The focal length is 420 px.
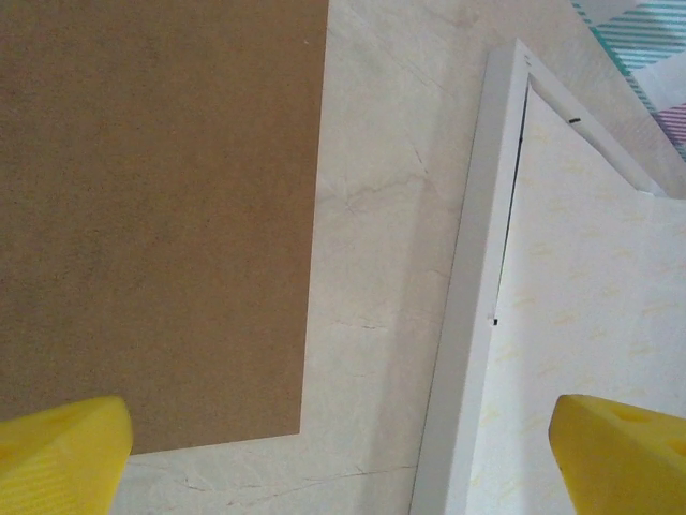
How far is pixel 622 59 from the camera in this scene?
19.09 inches

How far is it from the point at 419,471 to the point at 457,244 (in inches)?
5.75

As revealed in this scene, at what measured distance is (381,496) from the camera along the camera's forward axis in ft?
0.775

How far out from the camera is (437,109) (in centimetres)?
28.7

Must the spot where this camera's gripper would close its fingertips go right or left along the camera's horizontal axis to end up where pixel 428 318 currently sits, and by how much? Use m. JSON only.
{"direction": "right", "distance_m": 0.057}

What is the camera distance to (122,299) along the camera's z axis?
0.169m

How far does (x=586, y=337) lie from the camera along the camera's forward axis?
1.203 ft

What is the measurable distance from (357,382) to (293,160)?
0.125 m

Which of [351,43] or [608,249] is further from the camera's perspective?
[608,249]

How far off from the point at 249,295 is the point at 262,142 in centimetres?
7.6

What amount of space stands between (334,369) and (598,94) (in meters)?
0.415

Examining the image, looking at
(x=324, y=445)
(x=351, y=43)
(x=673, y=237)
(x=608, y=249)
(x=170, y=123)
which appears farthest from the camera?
(x=673, y=237)

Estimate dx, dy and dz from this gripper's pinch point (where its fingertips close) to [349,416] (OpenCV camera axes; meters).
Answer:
(0.006, 0.051, 0.135)

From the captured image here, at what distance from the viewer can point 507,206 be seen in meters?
0.284

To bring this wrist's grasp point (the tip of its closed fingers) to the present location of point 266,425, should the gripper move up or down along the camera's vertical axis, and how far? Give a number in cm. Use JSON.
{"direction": "down", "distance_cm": 4.4}

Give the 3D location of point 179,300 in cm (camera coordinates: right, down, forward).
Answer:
(-6.8, 1.8, 18.1)

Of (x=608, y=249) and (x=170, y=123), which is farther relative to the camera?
(x=608, y=249)

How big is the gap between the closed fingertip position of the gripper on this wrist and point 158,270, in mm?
118

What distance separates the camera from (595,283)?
15.00 inches

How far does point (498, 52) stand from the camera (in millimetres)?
317

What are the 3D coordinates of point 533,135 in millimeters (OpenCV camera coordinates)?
(154, -97, 328)

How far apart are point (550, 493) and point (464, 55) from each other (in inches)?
13.17

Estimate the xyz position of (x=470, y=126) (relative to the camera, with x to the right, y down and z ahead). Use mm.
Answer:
(97, -97, 306)

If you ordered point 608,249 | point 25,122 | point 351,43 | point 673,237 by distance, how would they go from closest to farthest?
point 25,122 < point 351,43 < point 608,249 < point 673,237

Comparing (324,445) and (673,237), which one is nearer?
(324,445)

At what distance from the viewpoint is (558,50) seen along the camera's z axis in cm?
39.2

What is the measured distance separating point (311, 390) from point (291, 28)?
19.1cm
